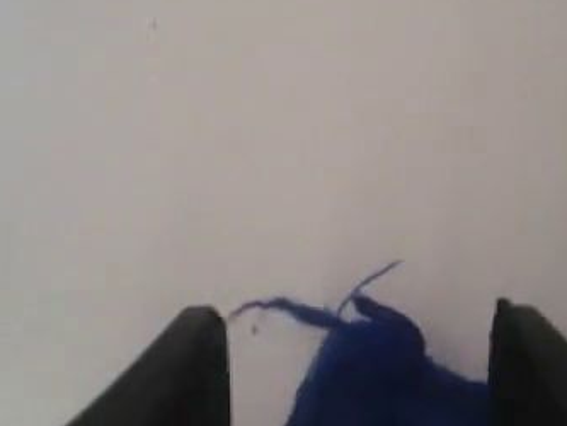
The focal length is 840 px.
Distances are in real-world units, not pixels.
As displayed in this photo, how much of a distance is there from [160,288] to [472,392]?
0.230 feet

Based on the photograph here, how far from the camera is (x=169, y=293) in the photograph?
0.188m

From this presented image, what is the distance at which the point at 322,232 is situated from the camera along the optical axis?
19.3 centimetres

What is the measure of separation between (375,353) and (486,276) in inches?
1.25

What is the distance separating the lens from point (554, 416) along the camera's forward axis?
0.331 feet

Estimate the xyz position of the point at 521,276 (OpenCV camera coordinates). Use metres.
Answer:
(0.054, 0.014, 0.188)

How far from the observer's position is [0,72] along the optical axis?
209 mm

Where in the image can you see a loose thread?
[286, 305]

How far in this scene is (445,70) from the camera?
8.16 inches

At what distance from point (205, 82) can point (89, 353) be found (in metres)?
0.069

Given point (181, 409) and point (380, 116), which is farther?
point (380, 116)

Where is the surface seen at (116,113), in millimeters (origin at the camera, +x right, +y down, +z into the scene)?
(-40, -24, 204)

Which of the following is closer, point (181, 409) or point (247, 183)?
point (181, 409)

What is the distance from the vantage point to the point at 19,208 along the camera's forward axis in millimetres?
196

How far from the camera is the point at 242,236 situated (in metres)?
0.192

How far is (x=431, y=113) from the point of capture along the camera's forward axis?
0.667 ft

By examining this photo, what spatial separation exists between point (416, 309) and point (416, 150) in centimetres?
3.9
